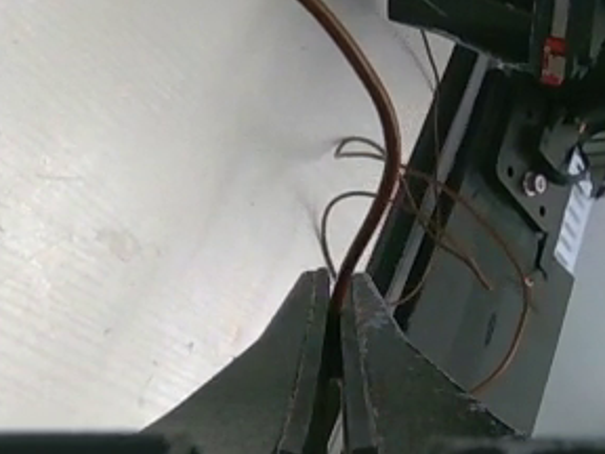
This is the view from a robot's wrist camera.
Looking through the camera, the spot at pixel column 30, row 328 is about 10.5 in away.
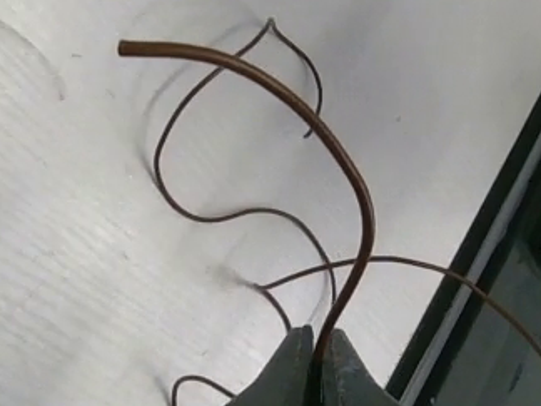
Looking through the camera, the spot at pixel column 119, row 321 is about 9.1 in away.
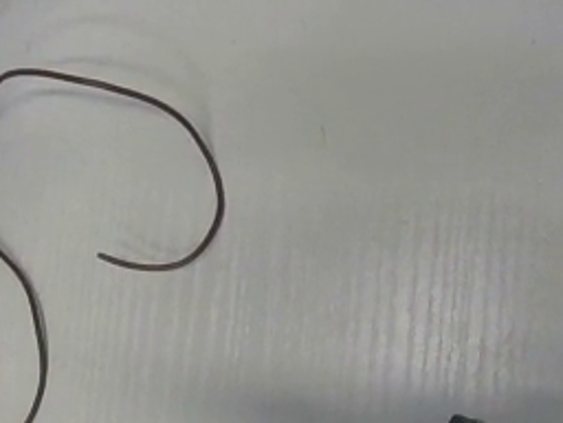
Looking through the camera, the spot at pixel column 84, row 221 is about 10.4 in away.
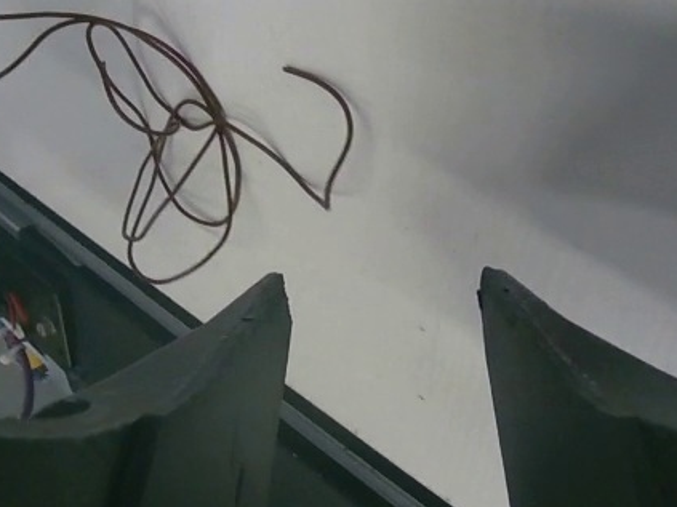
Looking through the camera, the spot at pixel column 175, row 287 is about 12.4 in away.
